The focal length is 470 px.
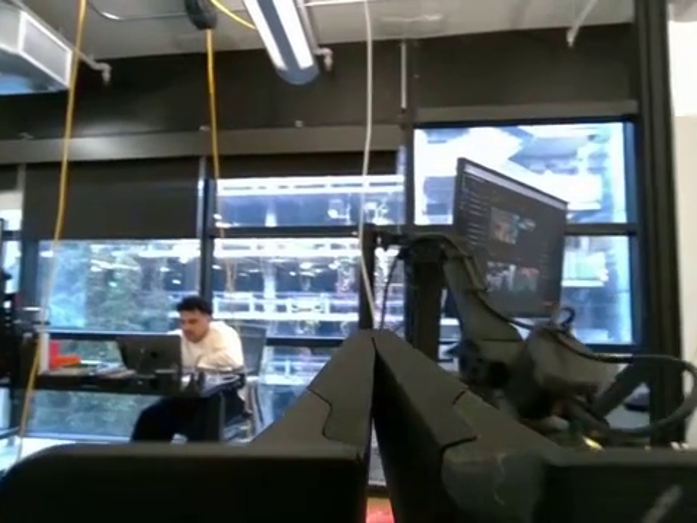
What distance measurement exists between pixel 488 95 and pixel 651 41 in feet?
9.061

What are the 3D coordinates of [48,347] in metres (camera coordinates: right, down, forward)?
(-1.517, 0.437, 2.273)

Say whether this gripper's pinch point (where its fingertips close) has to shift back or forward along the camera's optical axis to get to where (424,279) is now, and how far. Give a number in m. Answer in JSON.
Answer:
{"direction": "forward", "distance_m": 0.635}

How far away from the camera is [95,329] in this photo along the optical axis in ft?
11.366

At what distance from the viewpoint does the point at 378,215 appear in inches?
134.31

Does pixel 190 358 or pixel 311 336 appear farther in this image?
pixel 311 336

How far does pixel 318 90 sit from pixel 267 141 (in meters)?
0.525

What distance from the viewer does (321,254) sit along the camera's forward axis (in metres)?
3.442

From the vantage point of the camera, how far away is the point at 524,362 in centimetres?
47.1

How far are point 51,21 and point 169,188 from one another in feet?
4.432

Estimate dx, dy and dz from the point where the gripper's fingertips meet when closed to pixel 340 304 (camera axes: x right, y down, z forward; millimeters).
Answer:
(-69, 291, 3304)

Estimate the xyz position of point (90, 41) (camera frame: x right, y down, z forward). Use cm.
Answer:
(-187.8, -160.1, 330.6)

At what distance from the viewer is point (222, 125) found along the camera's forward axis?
342.6 centimetres

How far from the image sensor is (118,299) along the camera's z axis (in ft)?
11.385

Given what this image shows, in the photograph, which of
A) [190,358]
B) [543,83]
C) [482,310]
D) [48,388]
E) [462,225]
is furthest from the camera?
[543,83]

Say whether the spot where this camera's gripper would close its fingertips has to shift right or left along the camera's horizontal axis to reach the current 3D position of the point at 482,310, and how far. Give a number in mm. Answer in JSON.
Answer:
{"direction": "right", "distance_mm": 167}

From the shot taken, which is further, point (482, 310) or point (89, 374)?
point (89, 374)

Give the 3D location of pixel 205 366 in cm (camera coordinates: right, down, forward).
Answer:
(-79.4, 58.2, 254.7)

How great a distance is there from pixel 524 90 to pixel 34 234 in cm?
374.2

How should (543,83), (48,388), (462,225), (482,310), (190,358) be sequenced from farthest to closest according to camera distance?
(543,83)
(190,358)
(48,388)
(462,225)
(482,310)

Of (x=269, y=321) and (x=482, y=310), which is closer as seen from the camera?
(x=482, y=310)

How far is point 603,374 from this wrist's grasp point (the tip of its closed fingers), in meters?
0.429

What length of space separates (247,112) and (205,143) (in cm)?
38.2

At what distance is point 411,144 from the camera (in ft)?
11.055

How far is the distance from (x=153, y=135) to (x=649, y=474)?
3802 mm

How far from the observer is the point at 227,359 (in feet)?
8.582

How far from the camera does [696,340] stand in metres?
3.111
